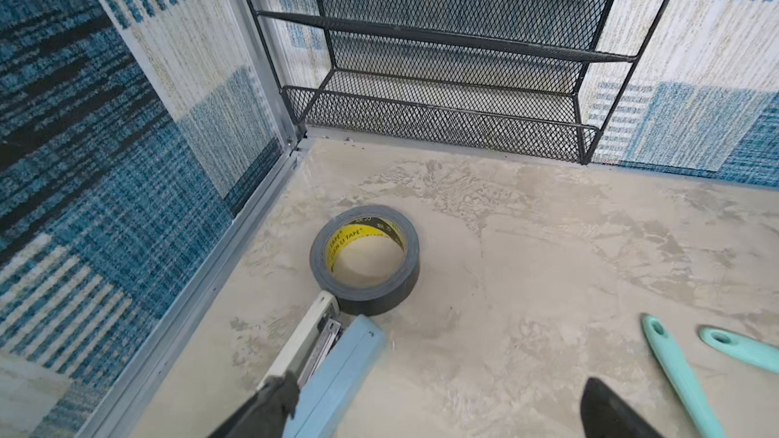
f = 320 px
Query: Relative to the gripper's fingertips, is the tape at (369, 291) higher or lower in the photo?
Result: higher
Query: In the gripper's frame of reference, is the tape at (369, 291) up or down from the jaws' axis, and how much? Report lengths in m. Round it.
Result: down by 0.10 m
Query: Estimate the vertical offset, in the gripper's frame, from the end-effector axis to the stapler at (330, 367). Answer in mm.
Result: down by 114 mm
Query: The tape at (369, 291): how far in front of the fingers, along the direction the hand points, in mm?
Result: 158 mm
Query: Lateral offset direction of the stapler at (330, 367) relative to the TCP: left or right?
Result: left
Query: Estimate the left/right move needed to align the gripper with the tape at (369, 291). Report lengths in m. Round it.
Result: left by 0.06 m
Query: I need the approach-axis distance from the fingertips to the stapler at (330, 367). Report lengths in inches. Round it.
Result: 4 in
